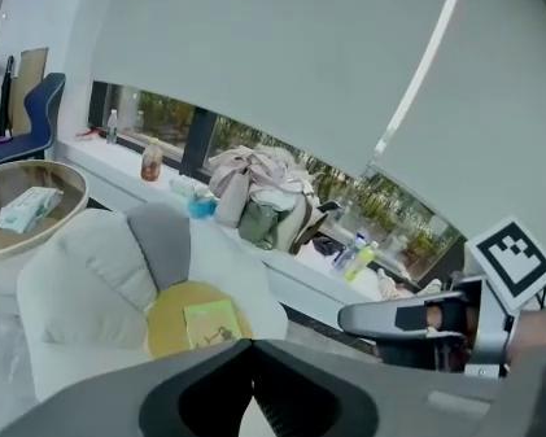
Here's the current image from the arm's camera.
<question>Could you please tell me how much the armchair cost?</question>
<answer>I'm sorry, but I can't tell the armchair's price from the photo.</answer>
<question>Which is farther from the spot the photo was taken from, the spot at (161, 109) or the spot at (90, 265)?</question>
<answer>spot at (161, 109)</answer>
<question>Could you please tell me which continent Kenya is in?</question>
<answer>Kenya is in Africa.</answer>
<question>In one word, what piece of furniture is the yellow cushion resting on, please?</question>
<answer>Armchair</answer>
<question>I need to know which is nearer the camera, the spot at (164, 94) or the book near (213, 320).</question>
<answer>book near (213, 320)</answer>
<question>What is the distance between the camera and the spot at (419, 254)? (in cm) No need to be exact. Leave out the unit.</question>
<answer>113</answer>
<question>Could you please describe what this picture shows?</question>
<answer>The picture shows a tilted view of a room with a pale armchair, a round table, and a windowsill holding a heap of fabric items and several bottles beneath partly lowered blinds.</answer>
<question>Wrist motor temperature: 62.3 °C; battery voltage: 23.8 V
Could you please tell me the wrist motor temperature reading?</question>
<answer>The wrist motor temperature reading is 62.3 °C.</answer>
